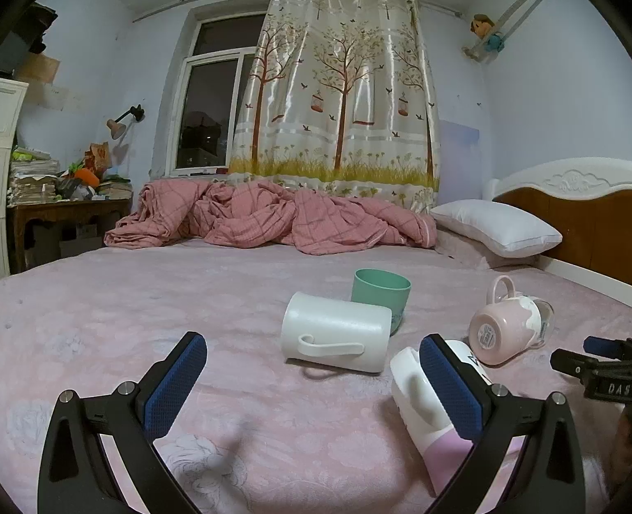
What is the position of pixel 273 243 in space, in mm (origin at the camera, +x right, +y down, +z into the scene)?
(-186, -60, 1088)

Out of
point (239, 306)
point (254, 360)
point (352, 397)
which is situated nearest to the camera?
point (352, 397)

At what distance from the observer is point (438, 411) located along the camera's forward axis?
0.118 meters

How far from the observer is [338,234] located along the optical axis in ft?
3.510

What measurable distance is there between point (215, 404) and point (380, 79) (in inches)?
61.76

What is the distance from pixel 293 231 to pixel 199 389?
36.13 inches

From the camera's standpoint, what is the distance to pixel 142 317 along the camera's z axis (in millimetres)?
320

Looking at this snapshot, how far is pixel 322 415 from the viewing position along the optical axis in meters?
0.188

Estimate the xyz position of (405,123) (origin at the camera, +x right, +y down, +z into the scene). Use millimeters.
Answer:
(496, -739, 1197)

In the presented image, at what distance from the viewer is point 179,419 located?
15.1cm

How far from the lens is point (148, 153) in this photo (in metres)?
1.317

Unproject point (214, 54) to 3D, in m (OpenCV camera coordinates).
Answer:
(-0.736, -1.505, 1.306)

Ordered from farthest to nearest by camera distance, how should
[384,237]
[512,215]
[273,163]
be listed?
[273,163], [384,237], [512,215]

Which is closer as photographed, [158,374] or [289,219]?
[158,374]

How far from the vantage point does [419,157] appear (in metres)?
1.234

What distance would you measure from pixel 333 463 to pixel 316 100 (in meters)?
1.517

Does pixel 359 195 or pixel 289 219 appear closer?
pixel 289 219

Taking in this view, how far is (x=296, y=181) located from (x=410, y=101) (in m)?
0.818

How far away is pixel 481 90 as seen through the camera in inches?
48.48

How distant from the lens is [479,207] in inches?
36.86

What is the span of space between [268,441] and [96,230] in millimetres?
1827

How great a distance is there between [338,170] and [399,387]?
1.307 m

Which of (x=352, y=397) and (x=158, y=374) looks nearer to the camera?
(x=158, y=374)
